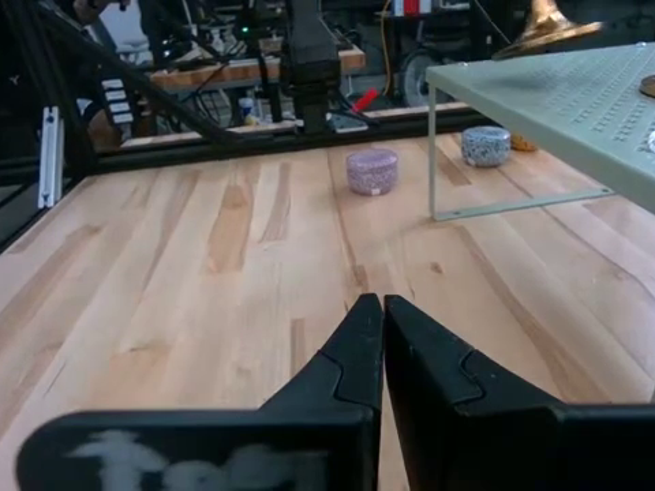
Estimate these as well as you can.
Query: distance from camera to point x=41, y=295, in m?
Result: 0.412 m.
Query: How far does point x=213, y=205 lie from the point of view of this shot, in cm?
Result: 54.4 cm.
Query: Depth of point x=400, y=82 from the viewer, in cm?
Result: 343.6 cm.
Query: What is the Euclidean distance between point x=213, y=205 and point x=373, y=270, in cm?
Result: 24.6 cm.
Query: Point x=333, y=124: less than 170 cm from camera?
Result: Yes.
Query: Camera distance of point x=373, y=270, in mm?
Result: 389 mm.
